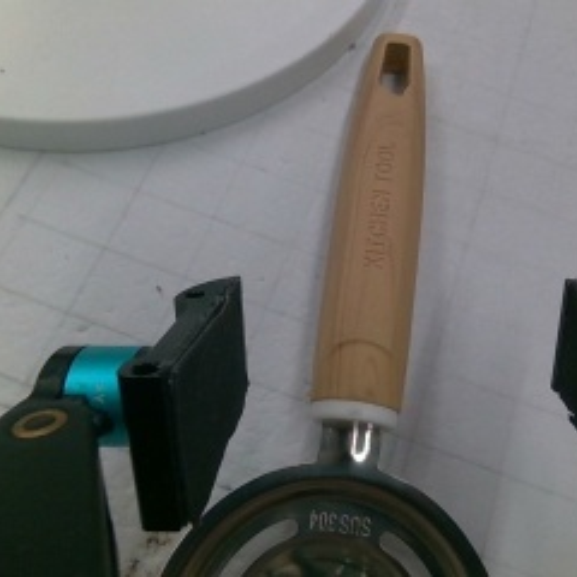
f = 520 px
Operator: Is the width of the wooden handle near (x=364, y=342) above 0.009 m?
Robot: yes
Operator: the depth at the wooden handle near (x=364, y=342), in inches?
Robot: 5 in
